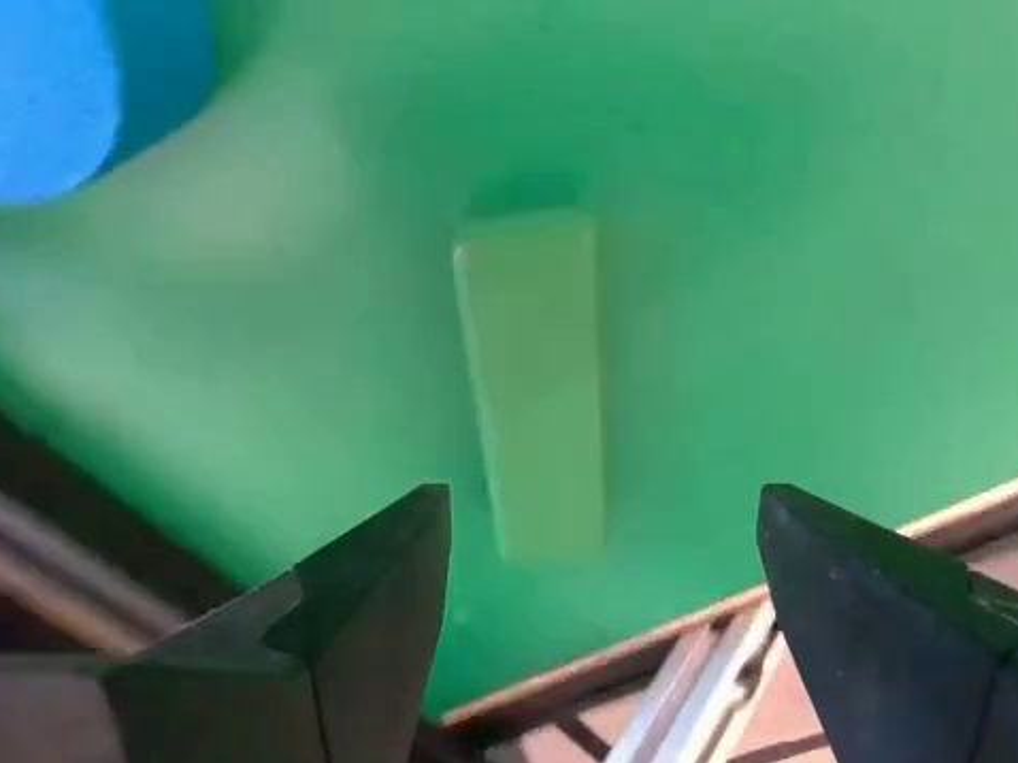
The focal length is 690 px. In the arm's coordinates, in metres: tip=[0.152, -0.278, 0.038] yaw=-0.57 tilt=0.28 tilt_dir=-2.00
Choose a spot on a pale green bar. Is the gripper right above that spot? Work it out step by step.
Pale green bar: pixel (533, 382)
Spot straight below the gripper: (587, 376)
Offset right in the image ≈ -0.011 m
Offset up in the image ≈ -0.001 m
Image right, in the arm's axes = (cos(yaw), sin(yaw)) = (cos(-0.57), sin(-0.57)) = (0.842, -0.540)
Image up, in the arm's axes = (-sin(yaw), cos(yaw)) = (0.540, 0.842)
Move = offset right · image right + offset up · image up = -0.011 · (0.842, -0.540) + (-0.001) · (0.540, 0.842) = (-0.010, 0.005) m
New position = tip + move = (0.152, -0.278) + (-0.010, 0.005) = (0.142, -0.273) m
Distance to move = √((-0.010)² + 0.005²) = 0.011 m
Lined up (within 0.02 m)? 0.011 < 0.02, so yes
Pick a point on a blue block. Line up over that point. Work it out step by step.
Blue block: pixel (41, 90)
Spot straight below the gripper: (587, 376)
Offset right in the image ≈ -0.072 m
Offset up in the image ≈ 0.061 m
Image right, in the arm's axes = (cos(yaw), sin(yaw)) = (cos(-0.57), sin(-0.57)) = (0.842, -0.540)
Image up, in the arm's axes = (-sin(yaw), cos(yaw)) = (0.540, 0.842)
Move = offset right · image right + offset up · image up = -0.072 · (0.842, -0.540) + 0.061 · (0.540, 0.842) = (-0.028, 0.090) m
New position = tip + move = (0.152, -0.278) + (-0.028, 0.090) = (0.124, -0.188) m
Distance to move = √((-0.028)² + 0.090²) = 0.094 m
Lined up already (within 0.02 m)? 0.094 ≥ 0.02, so no
